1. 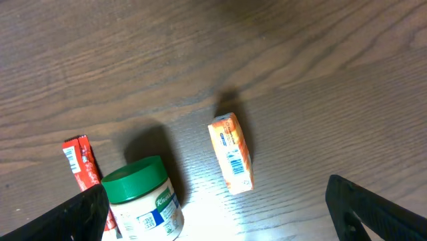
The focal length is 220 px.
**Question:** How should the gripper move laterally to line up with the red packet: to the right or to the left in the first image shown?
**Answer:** left

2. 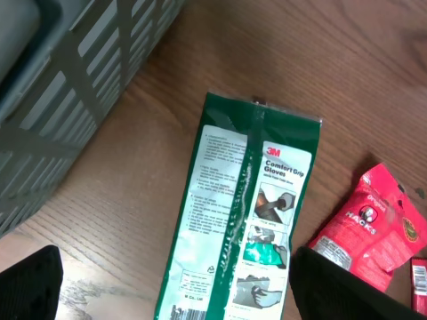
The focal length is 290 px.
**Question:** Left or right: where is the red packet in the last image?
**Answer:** right

